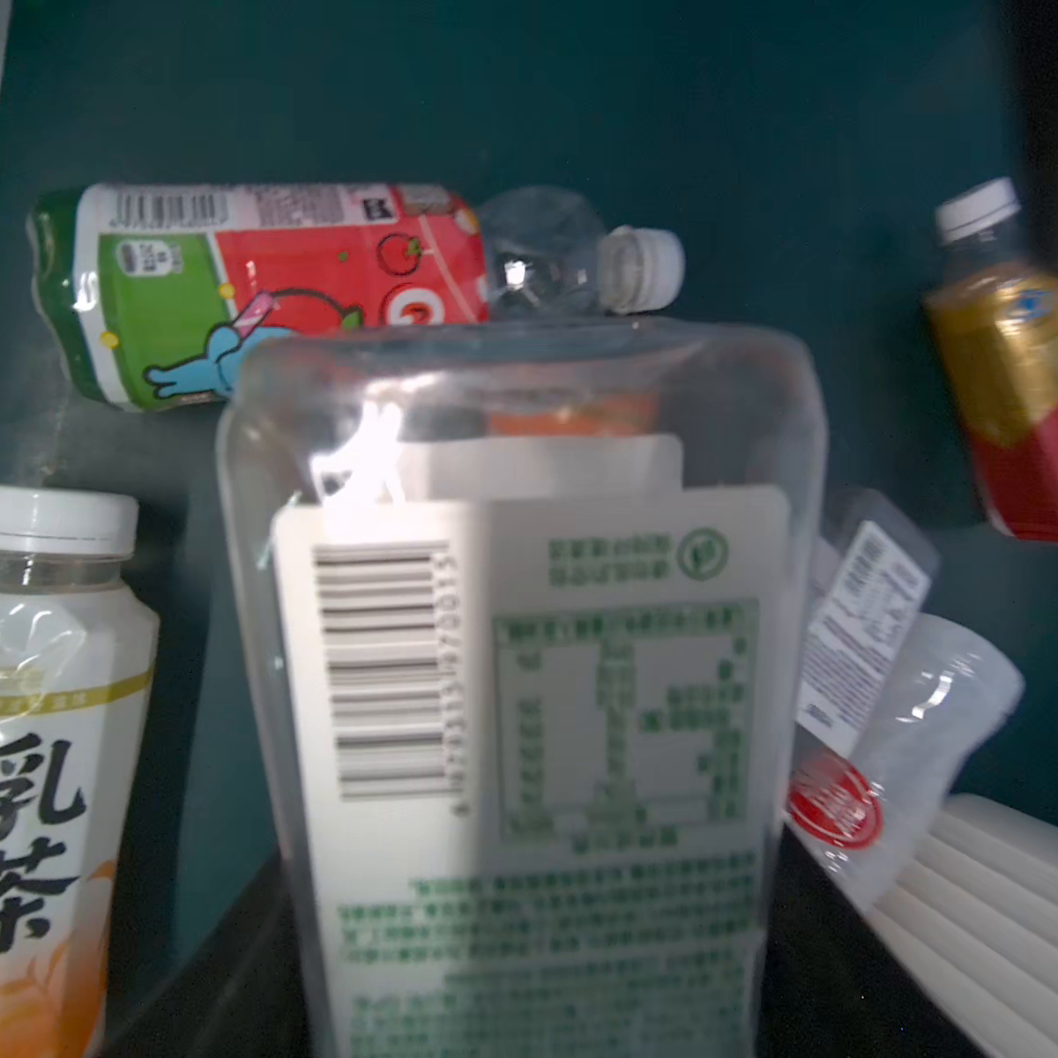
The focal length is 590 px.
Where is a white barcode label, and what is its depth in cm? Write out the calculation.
Pixel: (868, 607)
Endpoints: (810, 731), (897, 545)
Size in pixels = √((897 − 810)² + (731 − 545)²) = 205 px
Physical size ≈ 9.2 cm
Distance = focal length × physical size ÷ size in pixels = 590 × 9.2 ÷ 205 = 26.5 cm
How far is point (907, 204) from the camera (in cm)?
33.6
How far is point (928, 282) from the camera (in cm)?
34.2
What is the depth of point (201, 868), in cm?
22.3
